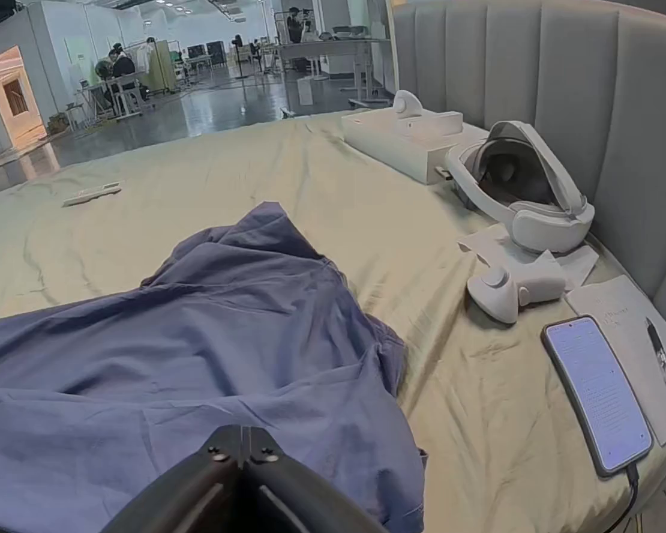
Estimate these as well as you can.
Seen from the camera, point 232,142 lies further off than point 388,503 by about 68.8 centimeters.
Point 54,492 appears at a camera distance of 15.1 centimeters.
The distance from point 388,503 to point 40,418 is 29.0 centimeters.
The distance from point 232,142 to point 389,267 is 65.3 centimeters.
